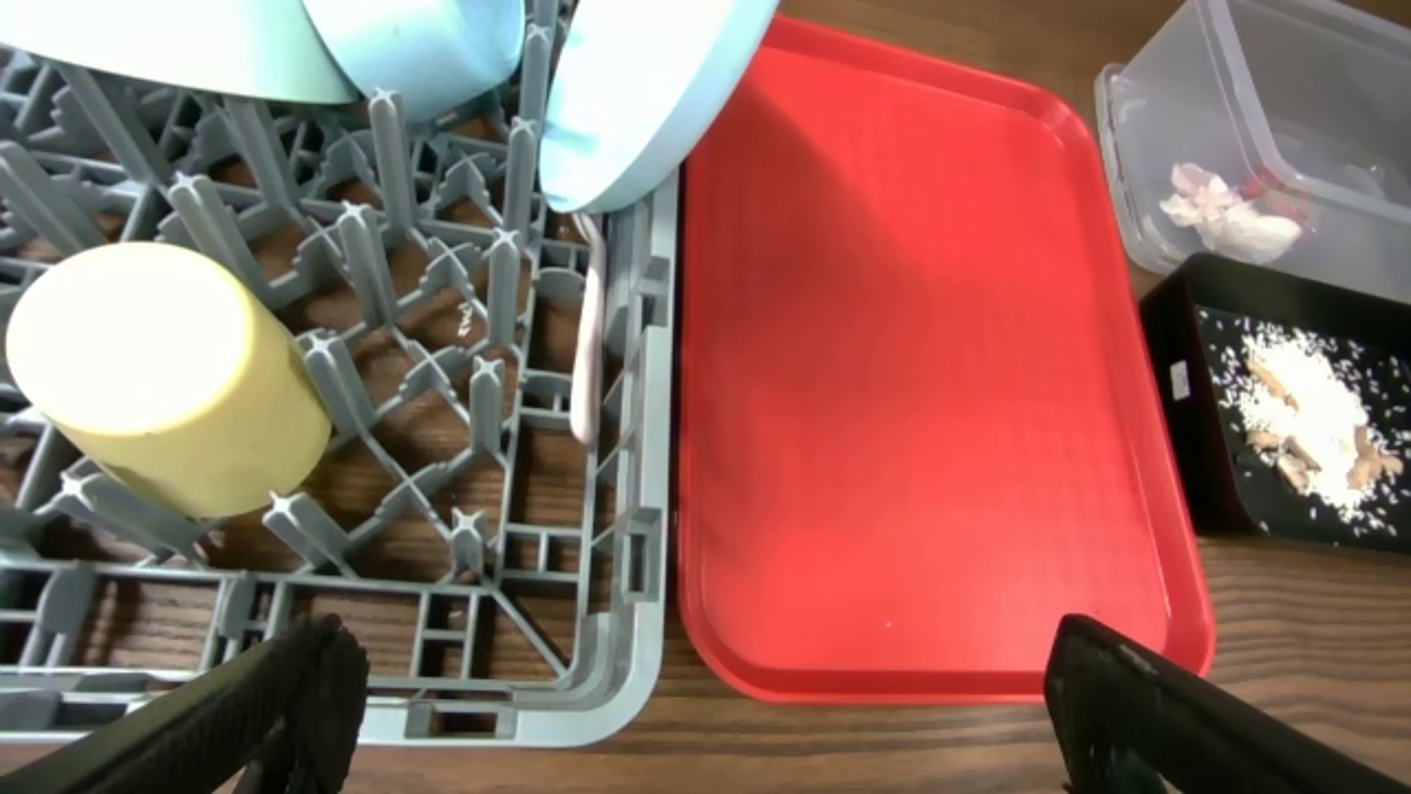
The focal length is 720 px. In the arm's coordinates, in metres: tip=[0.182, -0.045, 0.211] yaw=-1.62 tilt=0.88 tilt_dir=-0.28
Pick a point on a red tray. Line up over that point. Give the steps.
Red tray: pixel (933, 503)
Going straight down, the gripper lands at: (558, 678)
Error right in the picture ≈ 0.188 m
Error up in the picture ≈ 0.088 m
Picture right, in the arm's axes = (cos(yaw), sin(yaw)) = (cos(-1.62), sin(-1.62)) = (-0.049, -0.999)
Picture up, in the arm's axes = (-sin(yaw), cos(yaw)) = (0.999, -0.049)
Move = error right · picture right + error up · picture up = 0.188 · (-0.049, -0.999) + 0.088 · (0.999, -0.049) = (0.079, -0.192) m
Target = tip + move = (0.182, -0.045) + (0.079, -0.192) = (0.261, -0.237) m
Length of the move = √(0.079² + (-0.192)²) = 0.208 m
Lined up before the move (within 0.02 m)? 0.208 ≥ 0.02, so no
